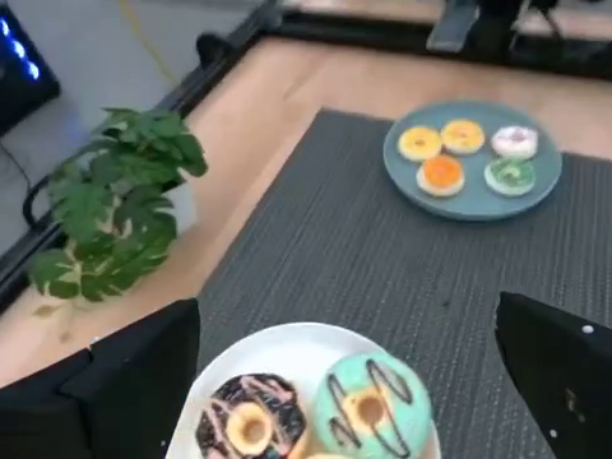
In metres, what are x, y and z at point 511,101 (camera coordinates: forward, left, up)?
(0.535, -0.268, 0.167)

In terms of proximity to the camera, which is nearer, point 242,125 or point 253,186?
point 253,186

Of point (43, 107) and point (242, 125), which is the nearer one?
point (242, 125)

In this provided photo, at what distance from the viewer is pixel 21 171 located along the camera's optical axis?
187.3 cm

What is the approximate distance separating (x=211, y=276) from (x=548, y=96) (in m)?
0.480

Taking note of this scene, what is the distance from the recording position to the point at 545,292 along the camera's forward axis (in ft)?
1.219

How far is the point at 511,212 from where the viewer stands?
0.408 m

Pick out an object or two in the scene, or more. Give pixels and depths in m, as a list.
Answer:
- mint donut (366, 407): 0.290 m
- chocolate donut (250, 421): 0.299 m

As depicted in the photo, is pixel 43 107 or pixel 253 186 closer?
pixel 253 186

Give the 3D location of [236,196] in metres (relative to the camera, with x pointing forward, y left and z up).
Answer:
(0.485, 0.081, 0.038)

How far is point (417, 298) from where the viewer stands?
0.382 meters

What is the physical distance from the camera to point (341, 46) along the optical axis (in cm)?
65.6

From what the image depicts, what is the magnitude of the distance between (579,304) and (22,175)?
2.166 meters

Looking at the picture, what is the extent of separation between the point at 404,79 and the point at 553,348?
1.846ft

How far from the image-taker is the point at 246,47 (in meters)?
0.673

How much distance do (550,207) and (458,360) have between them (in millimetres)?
202

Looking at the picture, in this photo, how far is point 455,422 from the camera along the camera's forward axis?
1.033 feet

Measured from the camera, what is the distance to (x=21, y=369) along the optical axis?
0.383 m
